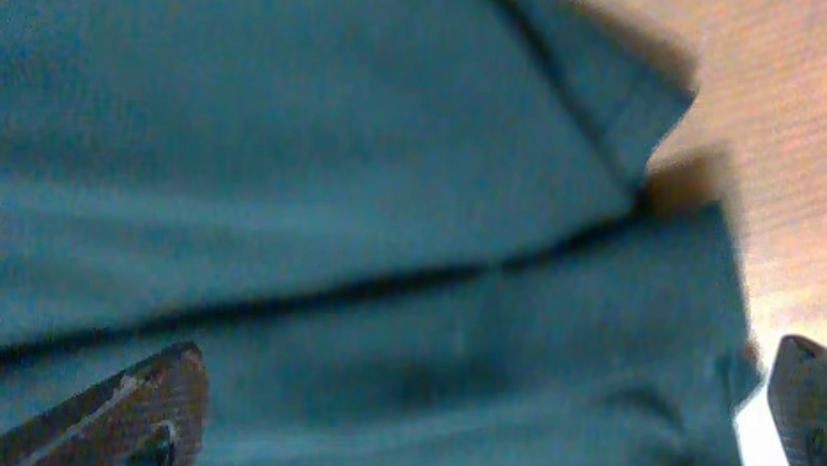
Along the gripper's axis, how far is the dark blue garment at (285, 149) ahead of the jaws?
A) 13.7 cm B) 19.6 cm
A
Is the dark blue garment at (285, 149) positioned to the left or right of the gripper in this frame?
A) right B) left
B
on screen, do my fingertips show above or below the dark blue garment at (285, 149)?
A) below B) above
A
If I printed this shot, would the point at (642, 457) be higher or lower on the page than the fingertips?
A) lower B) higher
A
